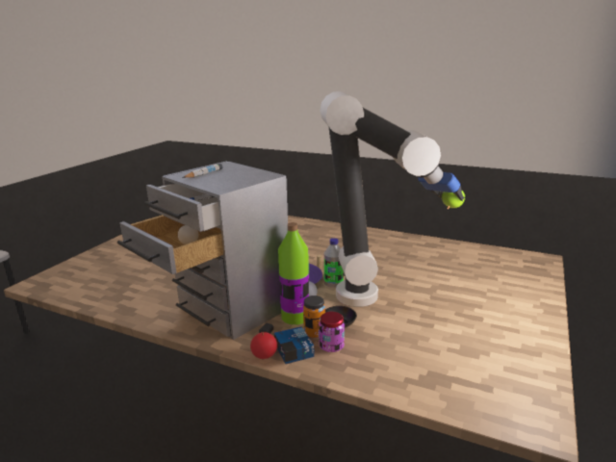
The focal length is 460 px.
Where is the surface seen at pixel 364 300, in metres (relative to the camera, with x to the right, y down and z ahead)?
(0.180, 0.224, 1.489)

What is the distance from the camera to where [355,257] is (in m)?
1.440

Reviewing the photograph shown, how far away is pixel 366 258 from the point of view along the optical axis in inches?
56.91

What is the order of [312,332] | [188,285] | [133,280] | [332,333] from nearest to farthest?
[332,333] < [312,332] < [188,285] < [133,280]

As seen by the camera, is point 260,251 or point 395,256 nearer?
point 260,251

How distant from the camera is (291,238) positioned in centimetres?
133.1

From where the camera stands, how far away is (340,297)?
1.519 m

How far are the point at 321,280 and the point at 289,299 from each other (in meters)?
0.308

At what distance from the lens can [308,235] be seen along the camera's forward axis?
2.062 meters

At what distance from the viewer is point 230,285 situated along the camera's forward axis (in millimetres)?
1286

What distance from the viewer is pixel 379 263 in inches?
70.50

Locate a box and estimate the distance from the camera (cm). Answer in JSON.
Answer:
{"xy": [294, 345], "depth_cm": 125.4}

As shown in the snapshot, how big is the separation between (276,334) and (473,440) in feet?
1.826

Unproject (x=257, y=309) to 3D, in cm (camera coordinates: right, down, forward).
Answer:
(-15.1, 23.4, 138.9)

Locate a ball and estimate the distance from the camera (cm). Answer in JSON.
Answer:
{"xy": [188, 235], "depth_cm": 128.3}

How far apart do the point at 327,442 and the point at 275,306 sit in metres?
0.666

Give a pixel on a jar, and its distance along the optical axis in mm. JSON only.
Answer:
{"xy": [331, 331], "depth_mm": 1252}

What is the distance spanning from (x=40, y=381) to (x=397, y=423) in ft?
5.218

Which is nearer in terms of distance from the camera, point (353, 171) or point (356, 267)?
point (353, 171)

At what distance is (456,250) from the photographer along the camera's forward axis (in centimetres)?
188.2

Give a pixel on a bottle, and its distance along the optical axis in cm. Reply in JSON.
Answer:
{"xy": [332, 265], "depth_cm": 159.0}
